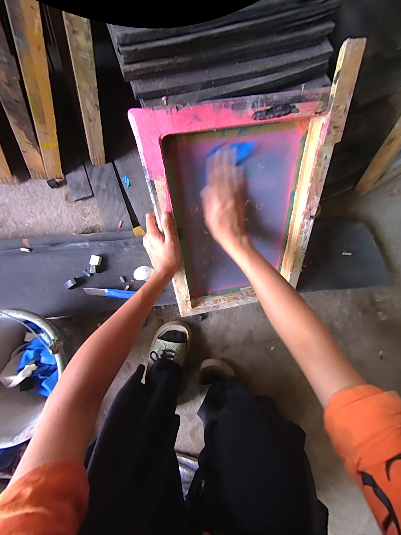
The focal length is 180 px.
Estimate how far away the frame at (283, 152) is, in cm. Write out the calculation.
Edges: (127, 116), (363, 53)
True size ≈ 49.8 cm
Size in the image = √((363 - 127)² + (116 - 53)²) = 244 px
Distance from the camera = focal length · true size / size in the image = 180 · 49.8 / 244 = 36.7 cm
